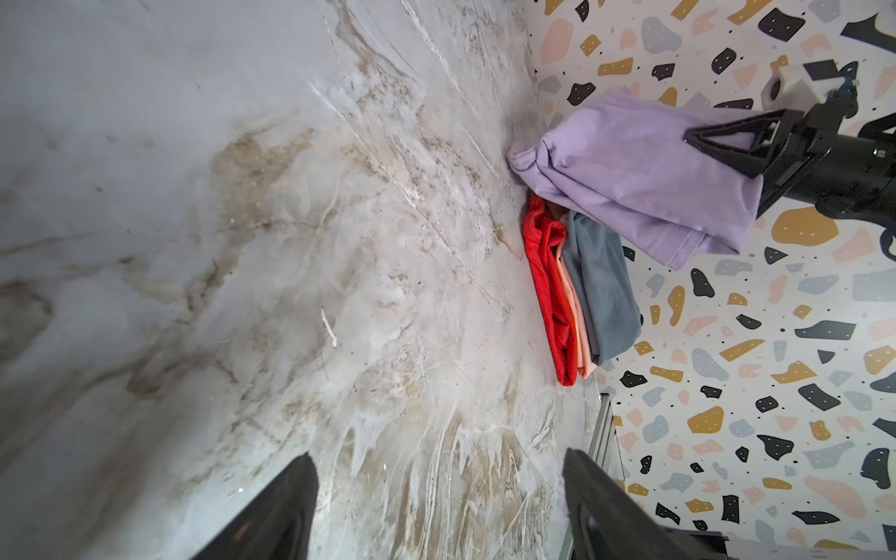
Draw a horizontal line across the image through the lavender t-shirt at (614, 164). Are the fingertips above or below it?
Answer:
In the image, the fingertips are below the lavender t-shirt at (614, 164).
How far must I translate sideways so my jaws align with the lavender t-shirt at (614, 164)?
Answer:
Maybe 186 mm right.
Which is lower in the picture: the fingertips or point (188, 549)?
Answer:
In the picture, point (188, 549) appears lower than the fingertips.
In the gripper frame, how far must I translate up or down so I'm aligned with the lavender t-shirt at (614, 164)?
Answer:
Go 52 mm up.
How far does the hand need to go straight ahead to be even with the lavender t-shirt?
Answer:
I'd say 291 mm.
